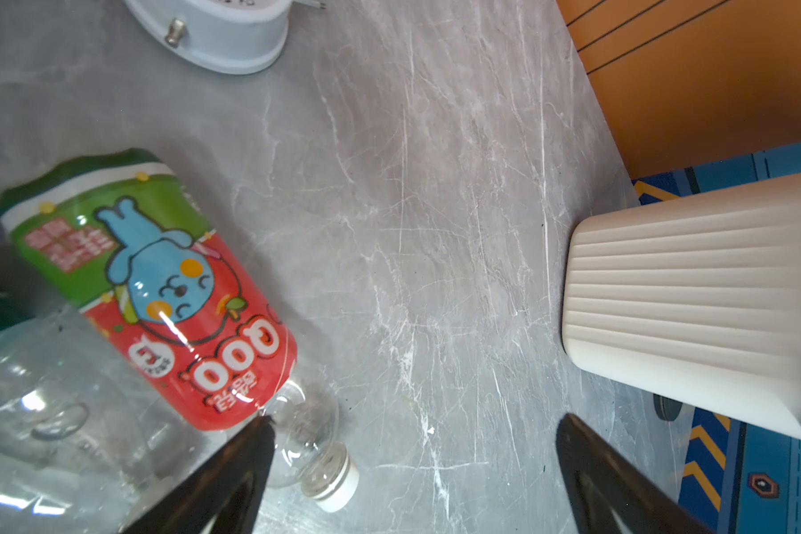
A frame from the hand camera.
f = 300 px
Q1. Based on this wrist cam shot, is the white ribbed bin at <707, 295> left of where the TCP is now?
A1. No

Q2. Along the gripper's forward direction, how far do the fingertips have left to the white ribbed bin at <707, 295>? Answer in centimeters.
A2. 16.6 cm

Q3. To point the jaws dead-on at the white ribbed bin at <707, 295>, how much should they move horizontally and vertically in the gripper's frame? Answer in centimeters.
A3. Right: 26.7 cm, then down: 6.0 cm

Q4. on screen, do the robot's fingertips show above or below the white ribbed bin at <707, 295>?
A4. Below

